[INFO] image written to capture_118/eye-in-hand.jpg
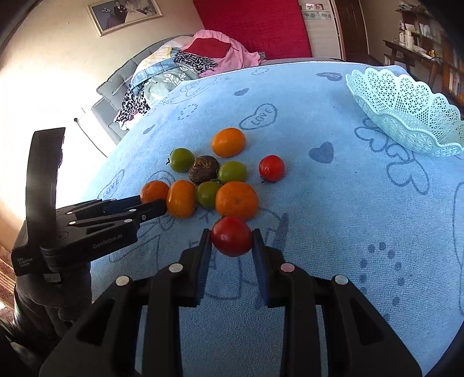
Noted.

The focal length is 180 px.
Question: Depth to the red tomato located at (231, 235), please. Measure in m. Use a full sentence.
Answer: The distance between the lens and the red tomato located at (231, 235) is 0.108 m.

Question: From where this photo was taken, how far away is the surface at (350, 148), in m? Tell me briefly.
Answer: The depth of the surface at (350, 148) is 0.173 m.

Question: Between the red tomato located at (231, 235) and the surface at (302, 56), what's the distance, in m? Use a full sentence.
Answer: distance from the red tomato located at (231, 235) to the surface at (302, 56) is roughly 3.199 m

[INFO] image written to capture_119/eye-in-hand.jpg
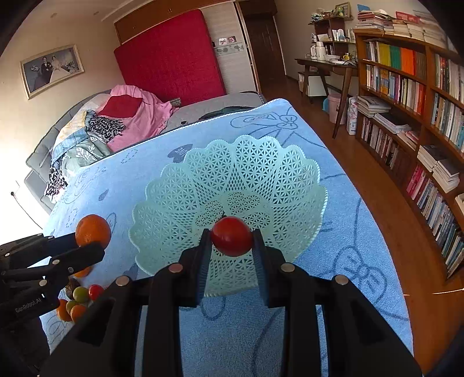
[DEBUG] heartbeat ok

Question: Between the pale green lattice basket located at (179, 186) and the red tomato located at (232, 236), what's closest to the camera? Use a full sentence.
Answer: In this photo, of the pale green lattice basket located at (179, 186) and the red tomato located at (232, 236), the one closer to the camera is the red tomato.

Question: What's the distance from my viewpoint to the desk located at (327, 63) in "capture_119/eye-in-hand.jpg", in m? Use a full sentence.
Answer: The estimated depth of the desk located at (327, 63) in "capture_119/eye-in-hand.jpg" from the camera is 1.183 m.

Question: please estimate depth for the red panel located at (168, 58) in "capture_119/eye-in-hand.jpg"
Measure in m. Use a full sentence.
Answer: Looking through the camera, the red panel located at (168, 58) in "capture_119/eye-in-hand.jpg" is about 2.263 m away.

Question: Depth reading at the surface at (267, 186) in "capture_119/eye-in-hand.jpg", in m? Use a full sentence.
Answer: Along the camera's viewing axis, the surface at (267, 186) in "capture_119/eye-in-hand.jpg" is 0.234 m out.

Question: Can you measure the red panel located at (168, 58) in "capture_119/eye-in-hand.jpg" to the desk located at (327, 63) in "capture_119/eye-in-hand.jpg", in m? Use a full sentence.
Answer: Measured point to point, the red panel located at (168, 58) in "capture_119/eye-in-hand.jpg" and the desk located at (327, 63) in "capture_119/eye-in-hand.jpg" are 2.458 m apart.

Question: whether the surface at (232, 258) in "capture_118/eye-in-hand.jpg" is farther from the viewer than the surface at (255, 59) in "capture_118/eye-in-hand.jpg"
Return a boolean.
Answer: false

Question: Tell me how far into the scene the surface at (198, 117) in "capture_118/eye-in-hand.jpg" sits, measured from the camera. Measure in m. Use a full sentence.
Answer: The surface at (198, 117) in "capture_118/eye-in-hand.jpg" lies at roughly 0.335 m from the camera.

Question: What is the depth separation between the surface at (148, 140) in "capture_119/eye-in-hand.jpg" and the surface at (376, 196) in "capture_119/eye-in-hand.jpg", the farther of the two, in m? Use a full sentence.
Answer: Relative to the surface at (148, 140) in "capture_119/eye-in-hand.jpg", the surface at (376, 196) in "capture_119/eye-in-hand.jpg" is further back by 0.402 m.

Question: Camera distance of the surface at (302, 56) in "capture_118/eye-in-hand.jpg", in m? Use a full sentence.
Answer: The surface at (302, 56) in "capture_118/eye-in-hand.jpg" appears at a camera distance of 2.103 m.

